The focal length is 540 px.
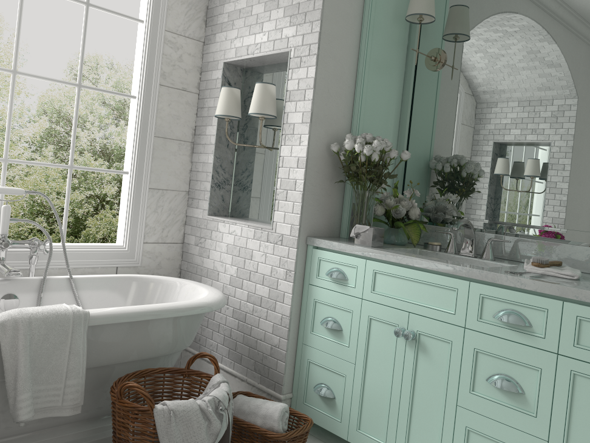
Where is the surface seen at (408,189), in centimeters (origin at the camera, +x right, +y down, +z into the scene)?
(69, -20, 325)

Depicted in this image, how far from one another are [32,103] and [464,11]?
6781mm

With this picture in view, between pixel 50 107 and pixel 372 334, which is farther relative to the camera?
pixel 50 107

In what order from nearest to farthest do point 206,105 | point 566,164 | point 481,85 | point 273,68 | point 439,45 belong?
1. point 566,164
2. point 481,85
3. point 439,45
4. point 273,68
5. point 206,105

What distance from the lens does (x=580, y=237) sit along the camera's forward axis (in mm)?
2759

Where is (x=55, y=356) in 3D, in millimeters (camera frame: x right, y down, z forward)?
(-1017, 571, 2322)

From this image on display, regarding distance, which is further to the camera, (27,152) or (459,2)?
(27,152)

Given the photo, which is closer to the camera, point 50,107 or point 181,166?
point 181,166

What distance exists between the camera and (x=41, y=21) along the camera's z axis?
7841 millimetres

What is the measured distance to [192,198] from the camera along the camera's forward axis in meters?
3.98

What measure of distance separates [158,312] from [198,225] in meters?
1.28

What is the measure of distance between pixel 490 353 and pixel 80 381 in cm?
179

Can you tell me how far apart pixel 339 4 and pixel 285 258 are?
1.55 m

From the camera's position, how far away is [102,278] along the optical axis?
10.9 feet

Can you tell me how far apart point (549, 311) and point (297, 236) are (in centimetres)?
143

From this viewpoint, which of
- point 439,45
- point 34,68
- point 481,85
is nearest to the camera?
point 481,85

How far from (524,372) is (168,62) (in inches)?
116

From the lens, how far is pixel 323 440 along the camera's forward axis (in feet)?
10.3

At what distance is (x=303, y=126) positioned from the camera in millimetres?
3143

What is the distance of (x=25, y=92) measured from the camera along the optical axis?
7821mm

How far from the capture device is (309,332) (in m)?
3.15

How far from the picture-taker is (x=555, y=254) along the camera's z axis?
2.85 metres

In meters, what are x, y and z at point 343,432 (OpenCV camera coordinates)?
(0.26, 1.13, 2.95)
